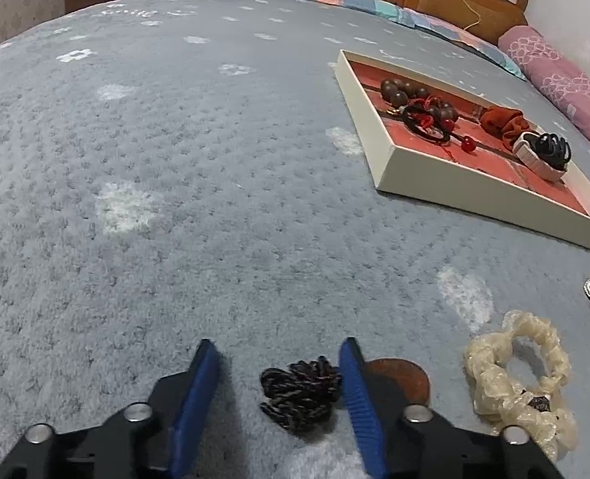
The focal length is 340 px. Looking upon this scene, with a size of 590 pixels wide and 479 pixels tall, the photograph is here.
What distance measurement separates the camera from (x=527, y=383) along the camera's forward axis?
140 mm

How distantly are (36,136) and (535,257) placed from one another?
0.375 metres

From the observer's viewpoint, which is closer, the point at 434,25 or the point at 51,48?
the point at 51,48

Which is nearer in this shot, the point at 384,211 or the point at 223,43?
the point at 384,211

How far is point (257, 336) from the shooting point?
0.130m

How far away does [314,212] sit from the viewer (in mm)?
190

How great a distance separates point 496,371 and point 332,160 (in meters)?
0.169

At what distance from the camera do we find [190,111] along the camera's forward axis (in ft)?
0.791

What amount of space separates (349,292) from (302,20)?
2.463 feet

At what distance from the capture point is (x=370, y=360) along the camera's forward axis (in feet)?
0.441

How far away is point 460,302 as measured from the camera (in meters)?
0.169

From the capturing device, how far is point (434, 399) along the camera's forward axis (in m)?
0.127

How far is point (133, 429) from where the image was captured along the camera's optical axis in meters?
0.061

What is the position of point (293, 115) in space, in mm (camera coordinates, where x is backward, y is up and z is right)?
(-271, 102, 0)

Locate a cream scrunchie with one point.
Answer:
(522, 383)

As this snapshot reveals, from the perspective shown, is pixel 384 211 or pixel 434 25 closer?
pixel 384 211

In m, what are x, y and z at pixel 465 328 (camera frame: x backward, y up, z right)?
(-0.157, -0.044, 0.088)

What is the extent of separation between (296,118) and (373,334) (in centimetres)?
18.9
